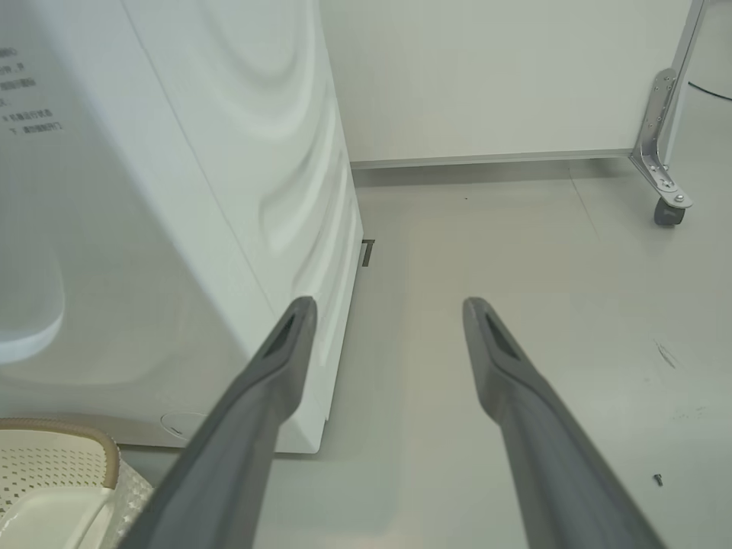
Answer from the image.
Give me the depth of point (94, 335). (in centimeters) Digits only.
30

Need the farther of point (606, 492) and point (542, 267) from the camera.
point (542, 267)

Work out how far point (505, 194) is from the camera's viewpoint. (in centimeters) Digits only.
87

